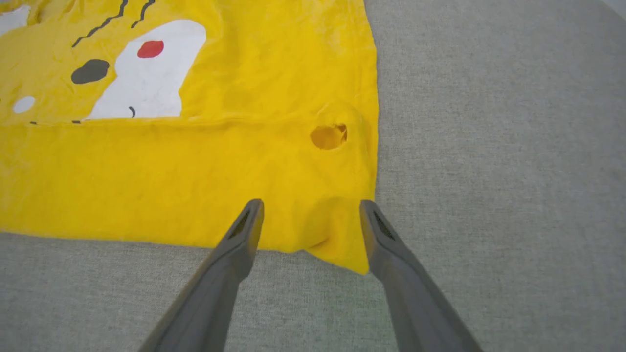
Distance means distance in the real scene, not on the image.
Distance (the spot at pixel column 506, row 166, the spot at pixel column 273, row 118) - 15.4 cm
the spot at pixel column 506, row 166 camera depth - 15.4 cm
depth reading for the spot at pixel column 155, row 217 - 14.5 cm
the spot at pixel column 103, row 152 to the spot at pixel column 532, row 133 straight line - 29.7 cm
